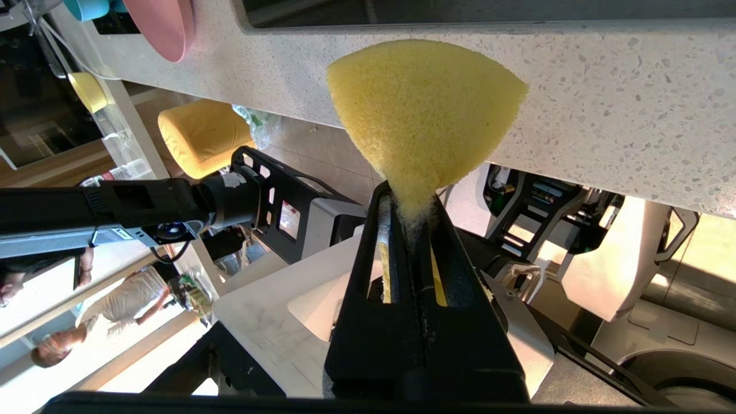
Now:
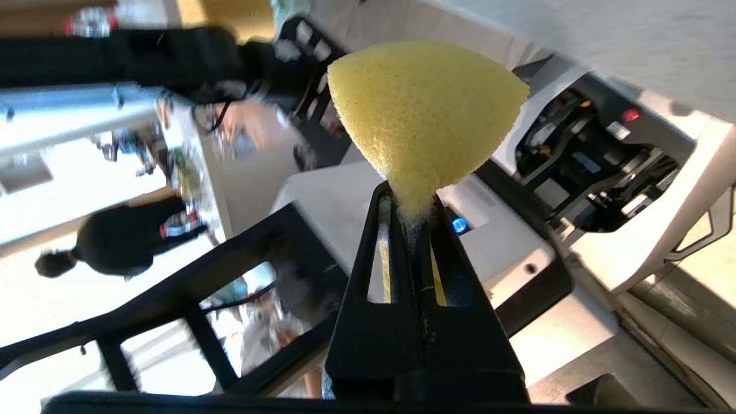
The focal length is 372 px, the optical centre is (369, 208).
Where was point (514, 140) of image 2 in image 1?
[480, 184]
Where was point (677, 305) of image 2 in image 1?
[701, 302]
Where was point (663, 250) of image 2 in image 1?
[649, 253]
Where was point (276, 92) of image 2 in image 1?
[232, 216]
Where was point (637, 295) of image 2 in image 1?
[656, 301]
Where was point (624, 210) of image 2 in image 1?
[602, 224]
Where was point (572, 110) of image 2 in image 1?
hidden
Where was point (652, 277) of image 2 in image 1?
[661, 280]
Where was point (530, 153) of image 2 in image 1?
[499, 194]
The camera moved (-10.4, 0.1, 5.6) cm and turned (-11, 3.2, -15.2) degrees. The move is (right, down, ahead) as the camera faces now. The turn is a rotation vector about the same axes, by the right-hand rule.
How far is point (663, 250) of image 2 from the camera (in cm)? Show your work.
In image 1: (649, 253)
Lens distortion: small
Without the rotation = (649, 253) rotated by (11, -3.2, 15.2) degrees = (601, 247)
Disparity in x = 601 − 663 = -62 px
Pixels from centre = 601 − 369 = 232 px
Depth = (focal length × move right − pixels from centre × move ahead) / disparity = (372 × (-10.4) − 232 × 5.6) / (-62) = (-3868.8 − 1299.2) / (-62) = -5168 / (-62) = 83.4 cm
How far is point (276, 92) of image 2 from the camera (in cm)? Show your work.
In image 1: (232, 216)
Lens distortion: small
Without the rotation = (232, 216) rotated by (11, -3.2, 15.2) degrees = (217, 103)
Disparity in x = 217 − 276 = -59 px
Pixels from centre = 217 − 369 = -152 px
Depth = (focal length × move right − pixels from centre × move ahead) / disparity = (372 × (-10.4) − (-152) × 5.6) / (-59) = (-3868.8 − (-851.2)) / (-59) = -3017.6 / (-59) = 51.1 cm
